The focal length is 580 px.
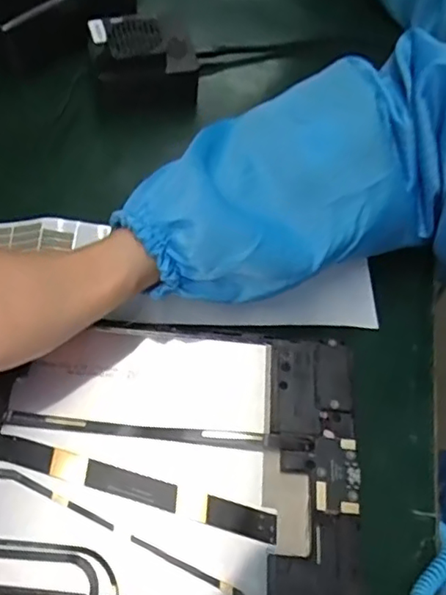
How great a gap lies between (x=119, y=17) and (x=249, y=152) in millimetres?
200

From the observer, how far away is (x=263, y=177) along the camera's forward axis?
1.048 ft

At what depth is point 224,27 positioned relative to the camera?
55.3 centimetres

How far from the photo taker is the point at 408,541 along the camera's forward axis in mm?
301

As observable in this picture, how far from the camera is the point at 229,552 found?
271 mm

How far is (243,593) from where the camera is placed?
0.263m

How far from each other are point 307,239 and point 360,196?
38 millimetres

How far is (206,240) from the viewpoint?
0.959 ft

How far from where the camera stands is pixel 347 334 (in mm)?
361

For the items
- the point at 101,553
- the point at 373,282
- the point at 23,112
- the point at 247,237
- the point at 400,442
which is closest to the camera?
the point at 101,553

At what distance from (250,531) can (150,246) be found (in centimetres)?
14.5

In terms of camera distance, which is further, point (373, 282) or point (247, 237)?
point (373, 282)

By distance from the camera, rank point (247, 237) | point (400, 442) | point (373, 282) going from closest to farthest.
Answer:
1. point (247, 237)
2. point (400, 442)
3. point (373, 282)

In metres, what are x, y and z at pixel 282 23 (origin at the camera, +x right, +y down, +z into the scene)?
(0.053, -0.249, 0.531)

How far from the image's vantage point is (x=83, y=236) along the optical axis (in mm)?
379

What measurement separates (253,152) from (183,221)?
0.227ft

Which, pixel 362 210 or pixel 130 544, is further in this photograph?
pixel 362 210

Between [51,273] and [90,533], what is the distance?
4.87 inches

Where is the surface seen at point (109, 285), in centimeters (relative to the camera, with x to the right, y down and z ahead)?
(-5.7, -0.6, 28.9)

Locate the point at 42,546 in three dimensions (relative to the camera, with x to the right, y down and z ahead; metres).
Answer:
(-0.083, 0.115, 0.266)

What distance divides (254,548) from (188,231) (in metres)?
0.154

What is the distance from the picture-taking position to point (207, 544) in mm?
273
